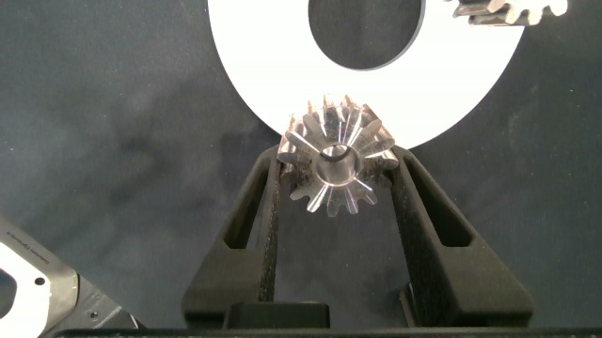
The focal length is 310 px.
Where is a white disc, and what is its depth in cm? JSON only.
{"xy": [254, 56], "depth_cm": 14.4}
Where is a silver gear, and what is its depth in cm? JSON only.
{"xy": [335, 161], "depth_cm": 10.4}
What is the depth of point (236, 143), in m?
0.166
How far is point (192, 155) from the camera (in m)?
0.171
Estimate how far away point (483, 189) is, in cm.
17.1
